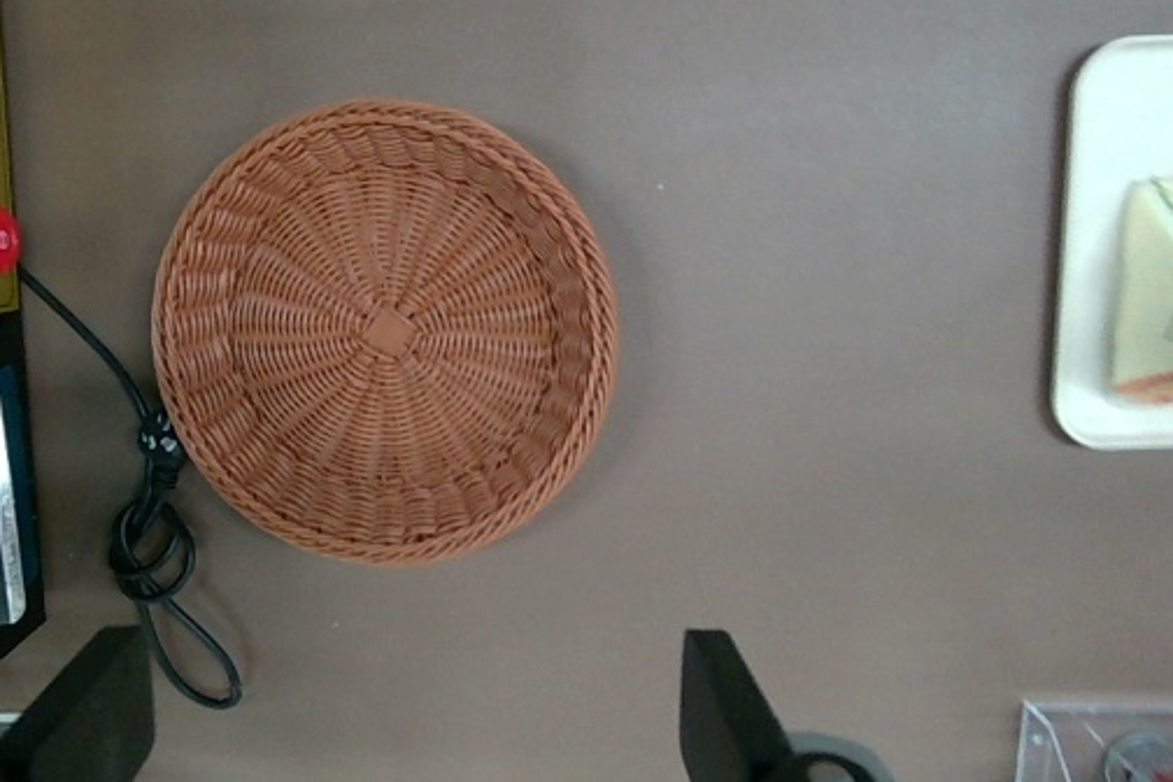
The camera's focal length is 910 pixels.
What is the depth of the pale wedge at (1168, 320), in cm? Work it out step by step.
Actual span ≈ 14.7 cm
Endpoints: (1168, 178), (1168, 403)
Span in the image = 403 - 178 = 225 px
Distance = focal length * actual span / span in the image = 910 * 14.7 / 225 = 59.5 cm
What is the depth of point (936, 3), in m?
0.572
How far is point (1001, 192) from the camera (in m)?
0.589
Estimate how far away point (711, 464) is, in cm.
62.4
